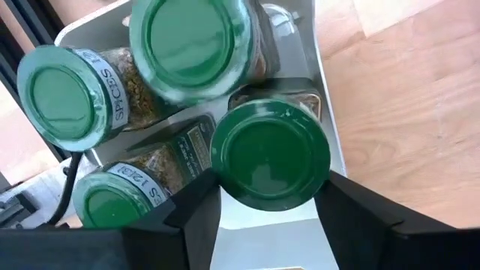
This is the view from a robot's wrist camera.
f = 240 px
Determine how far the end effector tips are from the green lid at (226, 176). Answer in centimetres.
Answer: 2.5
